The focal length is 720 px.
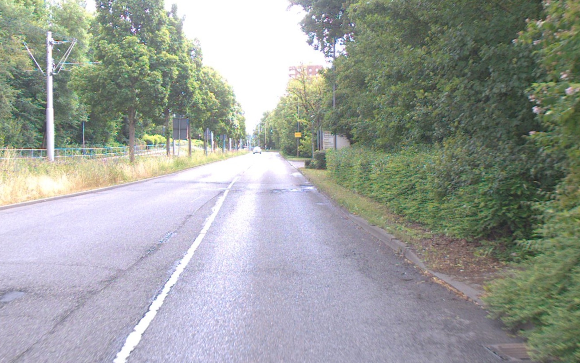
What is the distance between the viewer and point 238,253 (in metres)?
10.6

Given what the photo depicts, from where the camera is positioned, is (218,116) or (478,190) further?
(218,116)

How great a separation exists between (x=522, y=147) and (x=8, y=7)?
60658 mm

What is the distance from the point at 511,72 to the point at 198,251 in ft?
16.8

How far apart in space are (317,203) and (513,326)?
14.0m

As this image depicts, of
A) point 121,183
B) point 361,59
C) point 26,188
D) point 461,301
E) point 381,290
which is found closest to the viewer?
point 461,301

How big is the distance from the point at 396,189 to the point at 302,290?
783cm

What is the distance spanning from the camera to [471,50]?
35.4ft

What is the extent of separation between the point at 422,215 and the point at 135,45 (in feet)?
83.5

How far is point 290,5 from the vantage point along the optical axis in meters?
29.8

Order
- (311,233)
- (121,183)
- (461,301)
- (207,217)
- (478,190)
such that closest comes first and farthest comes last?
(461,301) < (478,190) < (311,233) < (207,217) < (121,183)

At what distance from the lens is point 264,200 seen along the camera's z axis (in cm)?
2115

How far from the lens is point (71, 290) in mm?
7677

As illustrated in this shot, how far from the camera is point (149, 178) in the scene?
33.3 metres

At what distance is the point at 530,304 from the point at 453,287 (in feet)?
6.81

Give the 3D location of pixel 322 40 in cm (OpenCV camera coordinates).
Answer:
(144, -598, 3170)

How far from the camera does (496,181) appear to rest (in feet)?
31.2

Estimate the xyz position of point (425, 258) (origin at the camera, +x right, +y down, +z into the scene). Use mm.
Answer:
(1842, 999, 9859)

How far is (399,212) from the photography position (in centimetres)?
1526

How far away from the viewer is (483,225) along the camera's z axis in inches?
388

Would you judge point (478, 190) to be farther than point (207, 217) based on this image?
No

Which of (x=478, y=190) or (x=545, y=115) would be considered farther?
(x=478, y=190)

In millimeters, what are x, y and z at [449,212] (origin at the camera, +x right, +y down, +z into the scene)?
(2482, 458, 11253)
